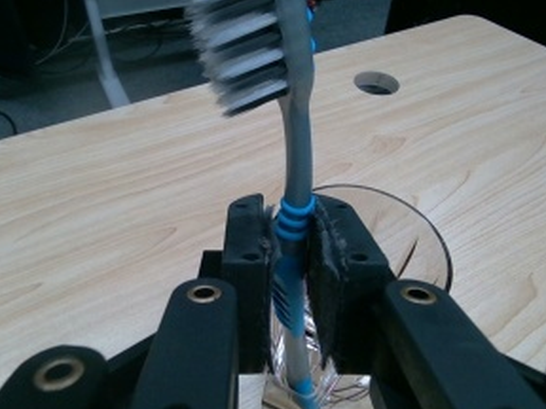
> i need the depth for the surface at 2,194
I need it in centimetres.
31.8
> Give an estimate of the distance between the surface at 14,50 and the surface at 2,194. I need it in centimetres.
135.1
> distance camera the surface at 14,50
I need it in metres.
1.362
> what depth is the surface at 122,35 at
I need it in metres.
1.942
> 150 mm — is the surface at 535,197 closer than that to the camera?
no
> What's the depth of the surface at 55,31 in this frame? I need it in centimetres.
168.8
